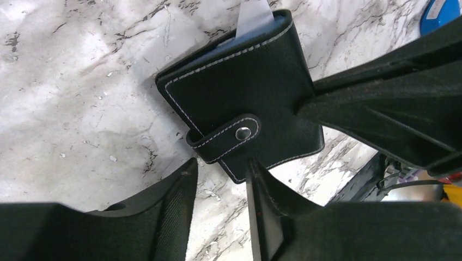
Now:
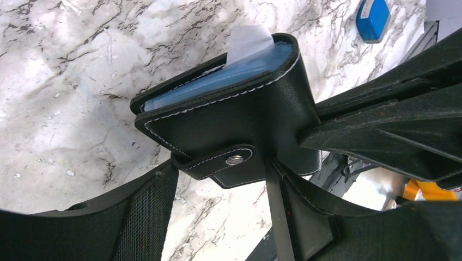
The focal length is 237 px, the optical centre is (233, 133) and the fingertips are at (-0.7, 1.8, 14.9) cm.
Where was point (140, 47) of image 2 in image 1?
[198, 29]
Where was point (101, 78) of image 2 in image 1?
[154, 60]
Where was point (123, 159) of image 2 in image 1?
[165, 149]
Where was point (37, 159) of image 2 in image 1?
[83, 141]
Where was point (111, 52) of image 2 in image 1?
[168, 32]
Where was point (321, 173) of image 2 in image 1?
[355, 183]
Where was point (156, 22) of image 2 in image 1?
[217, 3]
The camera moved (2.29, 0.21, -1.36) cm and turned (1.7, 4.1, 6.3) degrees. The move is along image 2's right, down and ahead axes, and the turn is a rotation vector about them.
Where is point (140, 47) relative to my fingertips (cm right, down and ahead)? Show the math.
In image 1: (198, 29)
Lens distortion: small
With the camera's turn undone = (198, 29) rotated by (-1.7, -4.1, -6.3) degrees = (170, 41)
Parallax in x = 170 - 140 = 30 px
Pixels from centre = 170 - 233 = -63 px
Depth = (focal length * move right - pixels from centre * move ahead) / parallax = (237 * 2.29 - (-63) * (-1.36)) / 30 = (542.73 - 85.68) / 30 = 457.05 / 30 = 15.2 cm
Right of the camera = (x - centre x) * depth / focal length = (140 - 233) * 15.2 / 237 = -6.0 cm
Down from the camera = (y - centre y) * depth / focal length = (47 - 133) * 15.2 / 237 = -5.5 cm
From the fingertips = (right, down, depth) - fingertips = (-6.0, -5.5, 15.2) - (-0.7, 1.8, 14.9) = (-5.3, -7.3, 0.3) cm
Would the fingertips close on that exact spot? no
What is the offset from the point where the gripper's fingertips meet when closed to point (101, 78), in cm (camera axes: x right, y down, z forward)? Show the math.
In image 1: (154, 60)
Lens distortion: small
With the camera's turn undone = (154, 60) rotated by (-1.7, -4.1, -6.3) degrees = (128, 76)
Parallax in x = 128 - 101 = 27 px
Pixels from centre = 128 - 233 = -105 px
Depth = (focal length * move right - pixels from centre * move ahead) / parallax = (237 * 2.29 - (-105) * (-1.36)) / 27 = (542.73 - 142.8) / 27 = 399.93 / 27 = 14.8 cm
Right of the camera ~ -8.4 cm
Down from the camera ~ -3.5 cm
From the fingertips = (right, down, depth) - fingertips = (-8.4, -3.5, 14.8) - (-0.7, 1.8, 14.9) = (-7.7, -5.3, -0.1) cm
Would the fingertips close on that exact spot? no
